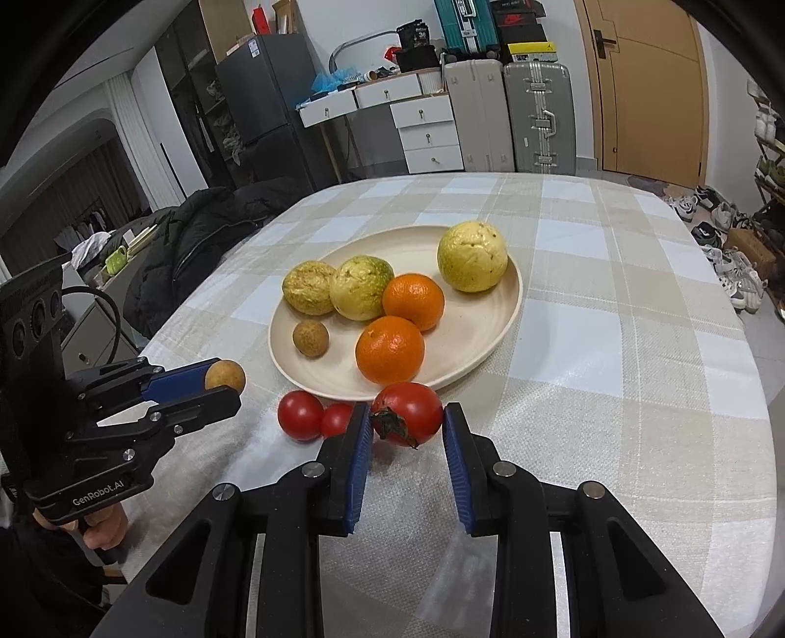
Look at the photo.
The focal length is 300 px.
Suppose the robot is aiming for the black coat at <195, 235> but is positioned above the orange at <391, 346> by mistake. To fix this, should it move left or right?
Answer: left
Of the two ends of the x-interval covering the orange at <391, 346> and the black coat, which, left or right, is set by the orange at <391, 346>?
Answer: right
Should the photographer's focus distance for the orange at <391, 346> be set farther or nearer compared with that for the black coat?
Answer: nearer
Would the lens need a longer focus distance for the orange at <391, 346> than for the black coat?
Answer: no
